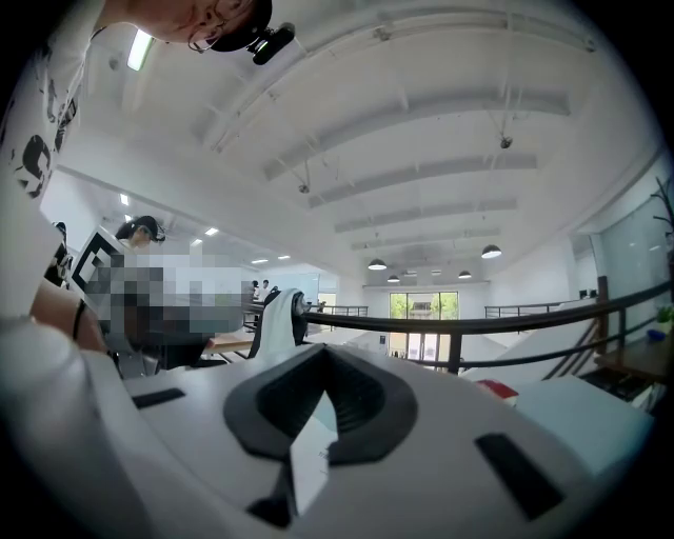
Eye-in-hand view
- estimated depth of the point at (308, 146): 2.4 m
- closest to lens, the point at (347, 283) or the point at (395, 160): the point at (395, 160)
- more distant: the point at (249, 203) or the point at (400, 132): the point at (249, 203)
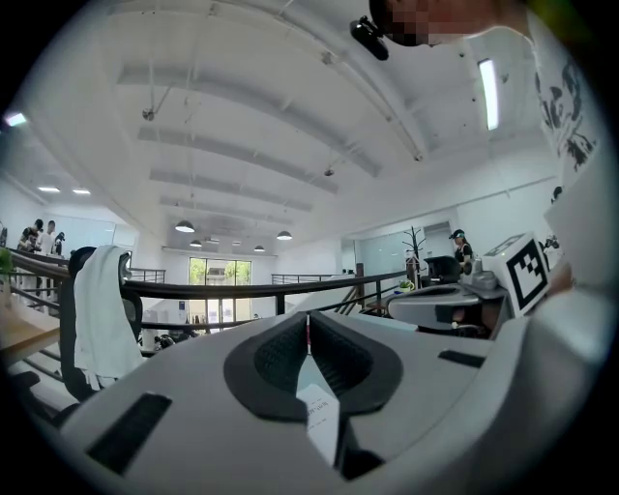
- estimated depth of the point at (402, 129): 1.9 m
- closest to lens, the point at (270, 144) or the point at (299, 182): the point at (270, 144)
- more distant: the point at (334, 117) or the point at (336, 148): the point at (336, 148)
